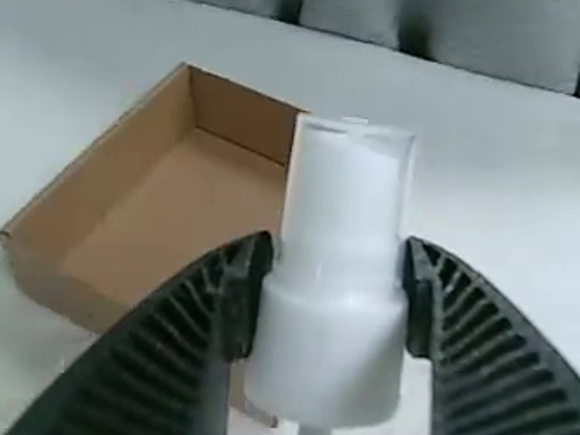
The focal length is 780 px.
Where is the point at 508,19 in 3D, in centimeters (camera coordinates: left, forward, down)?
(-13.7, 47.2, -12.4)

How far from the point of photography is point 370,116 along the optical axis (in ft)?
1.646

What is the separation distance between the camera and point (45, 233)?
0.402 metres

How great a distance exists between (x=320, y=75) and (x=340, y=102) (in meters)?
0.031

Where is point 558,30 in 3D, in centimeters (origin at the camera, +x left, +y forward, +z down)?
(-16.7, 46.5, -11.6)

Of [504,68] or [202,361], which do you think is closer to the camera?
[202,361]

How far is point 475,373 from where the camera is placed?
10.0cm

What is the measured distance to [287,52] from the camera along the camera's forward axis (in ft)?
1.777

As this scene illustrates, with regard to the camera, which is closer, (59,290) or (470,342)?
(470,342)

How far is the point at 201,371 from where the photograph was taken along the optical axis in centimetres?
10.4

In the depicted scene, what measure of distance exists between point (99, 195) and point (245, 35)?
184 millimetres

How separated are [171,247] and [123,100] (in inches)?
4.94

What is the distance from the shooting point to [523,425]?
9.0cm

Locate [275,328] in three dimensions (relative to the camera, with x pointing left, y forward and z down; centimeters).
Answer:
(0.2, 12.9, 1.8)

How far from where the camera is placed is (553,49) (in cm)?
47.8

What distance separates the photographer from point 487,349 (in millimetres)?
105

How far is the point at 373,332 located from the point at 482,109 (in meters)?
0.411

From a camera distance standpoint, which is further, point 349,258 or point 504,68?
point 504,68

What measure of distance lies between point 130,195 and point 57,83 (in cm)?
11.4

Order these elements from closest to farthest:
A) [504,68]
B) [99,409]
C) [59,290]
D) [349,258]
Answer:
1. [99,409]
2. [349,258]
3. [59,290]
4. [504,68]

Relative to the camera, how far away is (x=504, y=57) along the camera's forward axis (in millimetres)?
497

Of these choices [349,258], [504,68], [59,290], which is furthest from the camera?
[504,68]

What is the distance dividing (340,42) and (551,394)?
479 millimetres
